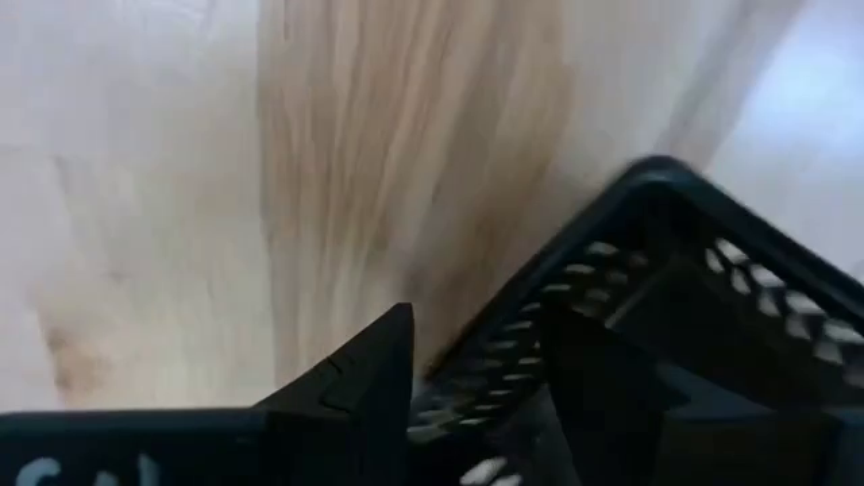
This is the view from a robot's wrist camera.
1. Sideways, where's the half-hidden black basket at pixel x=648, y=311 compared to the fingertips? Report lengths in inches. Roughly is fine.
Right 2 in
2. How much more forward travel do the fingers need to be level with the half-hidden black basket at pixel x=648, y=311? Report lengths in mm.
5 mm
